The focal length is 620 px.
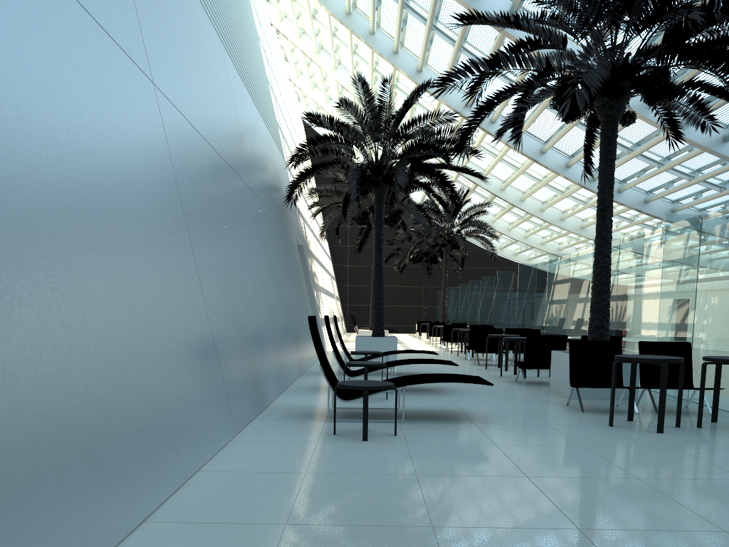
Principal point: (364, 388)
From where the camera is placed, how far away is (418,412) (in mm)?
7552

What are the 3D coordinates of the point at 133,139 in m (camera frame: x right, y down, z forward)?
(-1.74, -1.88, 4.69)

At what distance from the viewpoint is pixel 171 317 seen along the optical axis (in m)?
4.74

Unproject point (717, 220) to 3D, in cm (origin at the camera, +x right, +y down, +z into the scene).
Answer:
(475, -227, 836)

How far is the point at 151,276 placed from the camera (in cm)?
445

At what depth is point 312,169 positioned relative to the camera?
1440cm

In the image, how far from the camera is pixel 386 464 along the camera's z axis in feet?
16.1

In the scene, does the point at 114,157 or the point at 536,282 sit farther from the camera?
the point at 536,282

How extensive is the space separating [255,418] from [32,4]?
4.35 metres

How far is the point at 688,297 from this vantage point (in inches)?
349

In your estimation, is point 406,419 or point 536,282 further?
point 536,282

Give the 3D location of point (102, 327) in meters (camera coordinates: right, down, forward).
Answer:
(-1.46, -0.34, 3.46)

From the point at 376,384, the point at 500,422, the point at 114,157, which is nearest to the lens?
the point at 114,157

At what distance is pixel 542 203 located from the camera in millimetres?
26542

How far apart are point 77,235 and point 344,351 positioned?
8612mm

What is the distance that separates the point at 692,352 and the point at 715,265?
4.20 feet

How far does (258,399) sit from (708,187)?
1617 cm

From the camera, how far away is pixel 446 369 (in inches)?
541

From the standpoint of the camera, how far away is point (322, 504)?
385 cm

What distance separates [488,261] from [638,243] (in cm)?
2914

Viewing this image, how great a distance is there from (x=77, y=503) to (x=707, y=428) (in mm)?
6426

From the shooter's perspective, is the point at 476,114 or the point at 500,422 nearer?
the point at 500,422

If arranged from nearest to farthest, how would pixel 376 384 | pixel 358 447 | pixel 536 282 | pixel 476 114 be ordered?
1. pixel 358 447
2. pixel 376 384
3. pixel 476 114
4. pixel 536 282
